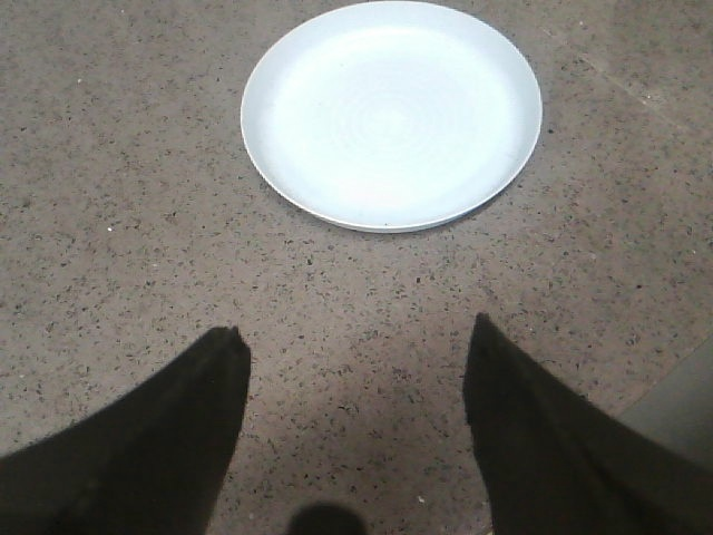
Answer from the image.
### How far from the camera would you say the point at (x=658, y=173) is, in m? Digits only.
0.324

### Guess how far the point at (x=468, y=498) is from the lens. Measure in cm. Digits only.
24.5

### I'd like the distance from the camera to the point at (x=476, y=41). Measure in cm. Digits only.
36.7

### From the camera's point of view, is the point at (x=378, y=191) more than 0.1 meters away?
yes

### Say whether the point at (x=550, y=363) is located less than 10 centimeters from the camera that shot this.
no

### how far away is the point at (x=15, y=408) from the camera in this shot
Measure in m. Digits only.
0.277

